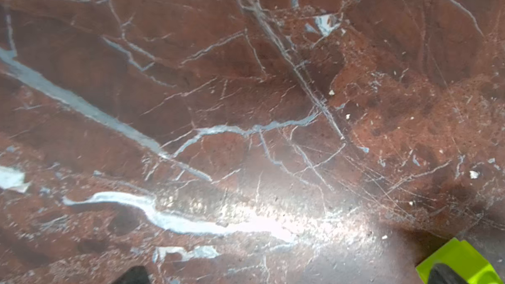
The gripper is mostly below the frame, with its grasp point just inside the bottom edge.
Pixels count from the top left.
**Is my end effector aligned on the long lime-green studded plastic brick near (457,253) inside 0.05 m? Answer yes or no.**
No

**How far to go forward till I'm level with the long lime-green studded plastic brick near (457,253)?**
Roughly 0.046 m

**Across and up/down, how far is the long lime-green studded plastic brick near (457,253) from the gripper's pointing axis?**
0.092 m right and 0.042 m down

